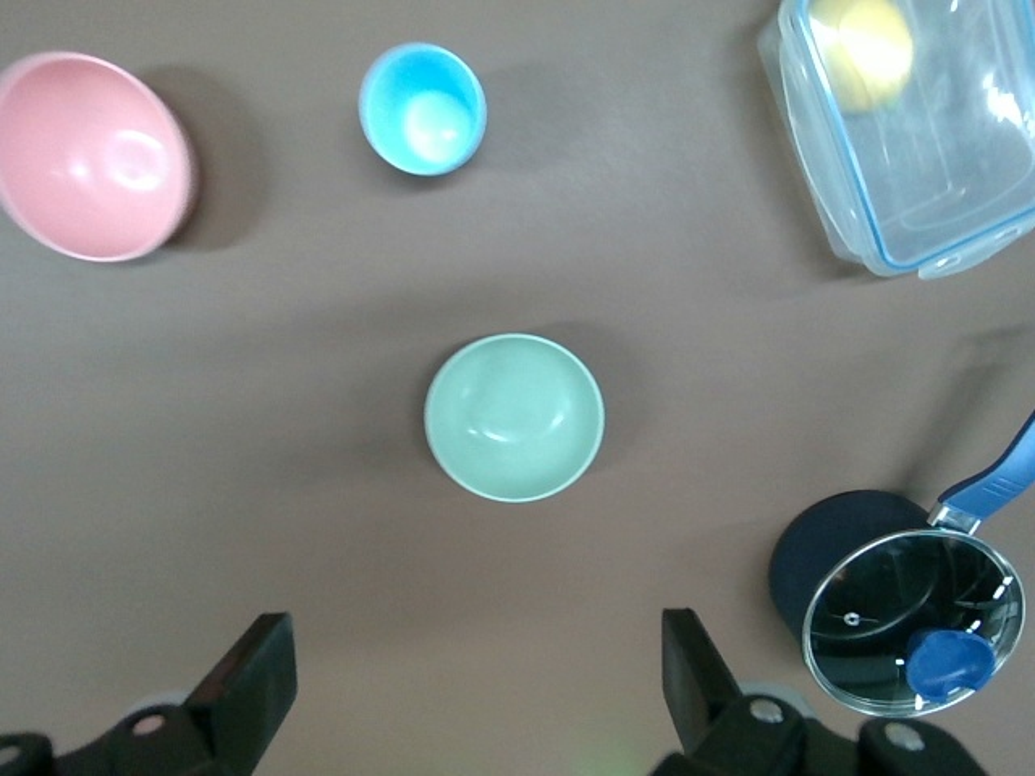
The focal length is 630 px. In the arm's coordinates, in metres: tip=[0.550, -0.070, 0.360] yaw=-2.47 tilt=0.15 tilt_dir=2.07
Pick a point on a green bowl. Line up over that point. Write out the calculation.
Green bowl: pixel (515, 404)
Spot straight below the gripper: (514, 350)
Offset right in the picture ≈ -0.001 m
Offset up in the picture ≈ -0.048 m
Picture right, in the arm's axes = (cos(yaw), sin(yaw)) = (cos(-2.47), sin(-2.47)) = (-0.783, -0.622)
Picture up, in the arm's axes = (-sin(yaw), cos(yaw)) = (0.622, -0.783)
Move = offset right × picture right + offset up × picture up = -0.001 × (-0.783, -0.622) + (-0.048) × (0.622, -0.783) = (-0.029, 0.038) m
Goal = tip + move = (0.550, -0.070) + (-0.029, 0.038) = (0.521, -0.032) m
Length of the move = √((-0.029)² + 0.038²) = 0.048 m
Lined up already (within 0.02 m)? 0.048 ≥ 0.02, so no
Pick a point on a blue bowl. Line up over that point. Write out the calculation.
Blue bowl: pixel (422, 97)
Spot straight below the gripper: (514, 350)
Offset right in the picture ≈ -0.064 m
Offset up in the picture ≈ 0.190 m
Picture right, in the arm's axes = (cos(yaw), sin(yaw)) = (cos(-2.47), sin(-2.47)) = (-0.783, -0.622)
Picture up, in the arm's axes = (-sin(yaw), cos(yaw)) = (0.622, -0.783)
Move = offset right × picture right + offset up × picture up = -0.064 × (-0.783, -0.622) + 0.190 × (0.622, -0.783) = (0.168, -0.109) m
Goal = tip + move = (0.550, -0.070) + (0.168, -0.109) = (0.718, -0.179) m
Length of the move = √(0.168² + (-0.109)²) = 0.200 m
Lined up already (within 0.02 m)? 0.200 ≥ 0.02, so no
